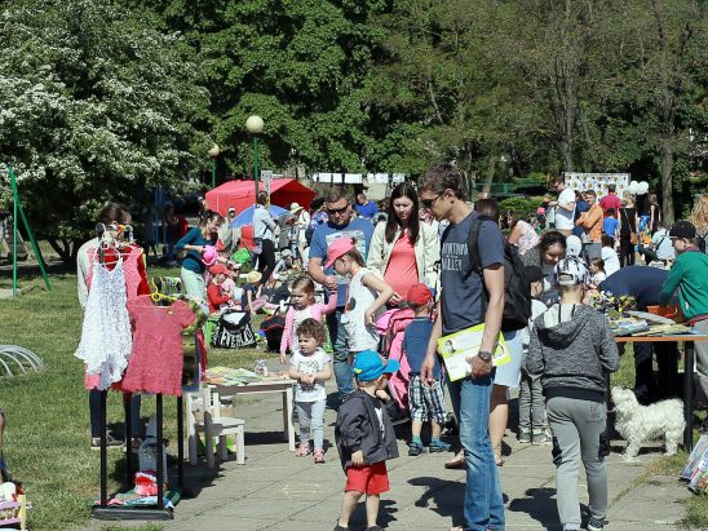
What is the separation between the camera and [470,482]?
24.4 ft

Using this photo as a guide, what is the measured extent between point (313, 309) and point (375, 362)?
3101mm

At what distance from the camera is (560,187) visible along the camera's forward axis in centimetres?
3090

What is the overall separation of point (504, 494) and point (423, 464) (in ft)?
3.58

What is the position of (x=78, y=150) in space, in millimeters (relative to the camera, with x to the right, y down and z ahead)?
(-6006, -2505, 28113)

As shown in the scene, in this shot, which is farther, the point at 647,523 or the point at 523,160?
the point at 523,160

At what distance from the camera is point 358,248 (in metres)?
12.2

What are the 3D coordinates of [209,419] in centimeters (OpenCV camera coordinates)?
(-109, 116, 979)

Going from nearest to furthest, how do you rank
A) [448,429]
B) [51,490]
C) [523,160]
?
[51,490]
[448,429]
[523,160]

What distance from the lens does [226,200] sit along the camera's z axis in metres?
31.6

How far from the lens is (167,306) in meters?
8.19

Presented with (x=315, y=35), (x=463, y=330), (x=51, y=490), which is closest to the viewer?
(x=463, y=330)

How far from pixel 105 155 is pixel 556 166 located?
26.4m

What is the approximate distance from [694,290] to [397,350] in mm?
2403

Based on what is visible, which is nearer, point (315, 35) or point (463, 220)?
point (463, 220)

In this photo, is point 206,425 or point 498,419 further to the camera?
point 206,425

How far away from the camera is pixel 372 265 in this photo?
1081cm

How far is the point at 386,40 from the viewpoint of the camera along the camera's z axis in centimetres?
4325

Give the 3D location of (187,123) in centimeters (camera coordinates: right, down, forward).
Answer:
(-414, -354, 3227)

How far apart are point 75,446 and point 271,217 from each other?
43.2 feet

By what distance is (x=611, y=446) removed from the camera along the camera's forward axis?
34.6ft

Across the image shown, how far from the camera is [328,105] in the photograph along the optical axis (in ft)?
141

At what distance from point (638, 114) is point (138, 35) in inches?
845
